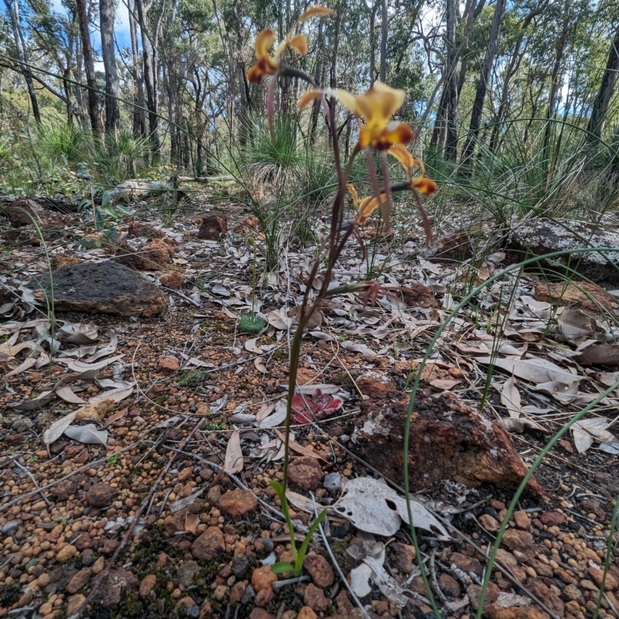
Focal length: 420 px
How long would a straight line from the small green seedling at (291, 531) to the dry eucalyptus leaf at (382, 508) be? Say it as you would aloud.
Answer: Seventy millimetres
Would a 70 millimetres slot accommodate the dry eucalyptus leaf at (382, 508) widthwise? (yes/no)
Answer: Yes
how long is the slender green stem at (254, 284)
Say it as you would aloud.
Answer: Ninety-six millimetres
